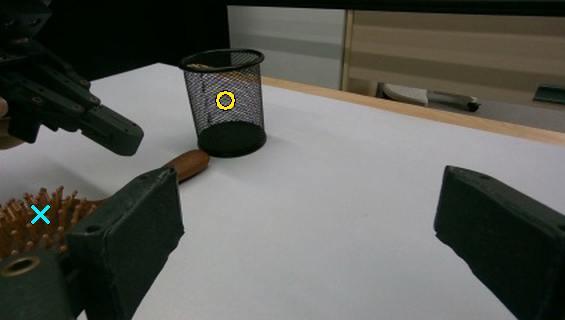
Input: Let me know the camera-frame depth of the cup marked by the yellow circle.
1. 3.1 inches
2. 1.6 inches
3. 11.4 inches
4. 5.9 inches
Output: 3
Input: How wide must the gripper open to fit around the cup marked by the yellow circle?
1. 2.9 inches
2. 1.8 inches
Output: 1
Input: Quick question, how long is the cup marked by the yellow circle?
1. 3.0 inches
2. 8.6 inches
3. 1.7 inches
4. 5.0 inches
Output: 4
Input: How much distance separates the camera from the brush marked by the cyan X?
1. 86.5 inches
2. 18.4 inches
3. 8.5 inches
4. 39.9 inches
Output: 3
